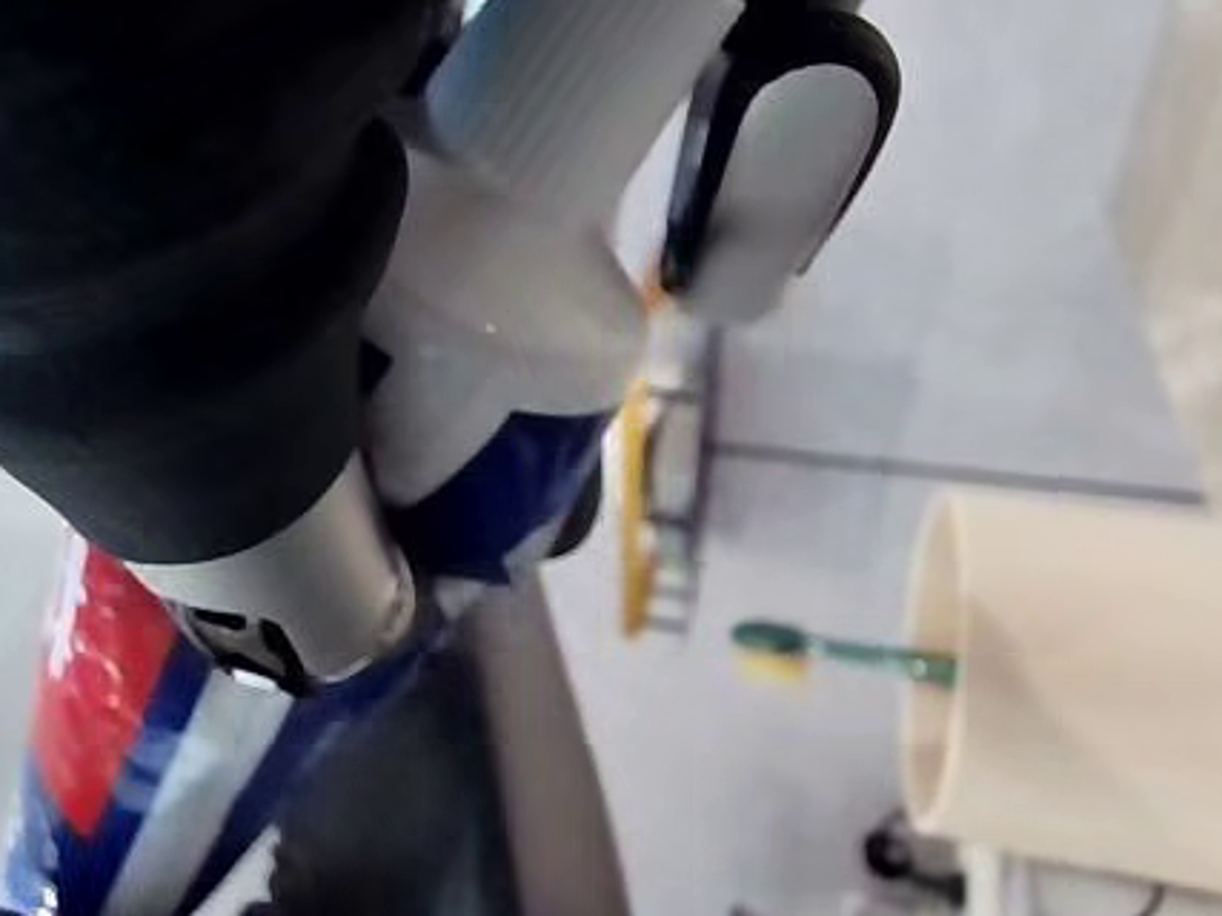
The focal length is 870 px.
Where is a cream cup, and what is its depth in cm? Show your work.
Location: (1183, 714)
Edge pixels: (1152, 880), (1197, 516)
Span in the image = √((1197 - 1152)² + (880 - 516)²) = 367 px
True span ≈ 8.1 cm
Distance = focal length × true span / span in the image = 870 × 8.1 / 367 = 19.2 cm
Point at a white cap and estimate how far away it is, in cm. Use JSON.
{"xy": [553, 118], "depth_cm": 8.5}
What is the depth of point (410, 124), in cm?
8.9
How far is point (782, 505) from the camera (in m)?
0.728
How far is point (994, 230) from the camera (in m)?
0.523
